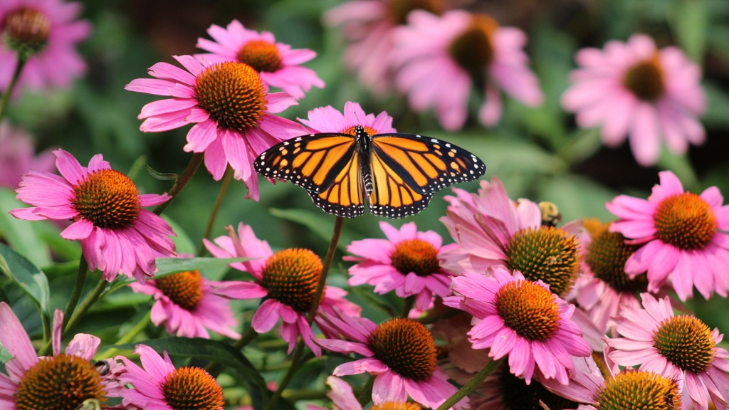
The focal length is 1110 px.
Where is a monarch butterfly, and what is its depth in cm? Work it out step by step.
Location: (369, 169)
Edge pixels: (253, 167), (483, 171)
Size in the image = √((483 − 253)² + (171 − 167)²) = 230 px
Actual size ≈ 9.9 cm
Depth = focal length × actual size / size in the image = 1110 × 9.9 / 230 = 47.8 cm
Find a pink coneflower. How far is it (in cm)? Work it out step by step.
Location: (218, 114)
Edge pixels: (132, 80), (302, 134)
Size in the image = √((302 − 132)² + (134 − 80)²) = 178 px
Actual size ≈ 6.9 cm
Depth = focal length × actual size / size in the image = 1110 × 6.9 / 178 = 43.0 cm
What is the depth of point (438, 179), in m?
0.49
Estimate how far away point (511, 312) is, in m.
0.42
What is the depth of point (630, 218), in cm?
49.2
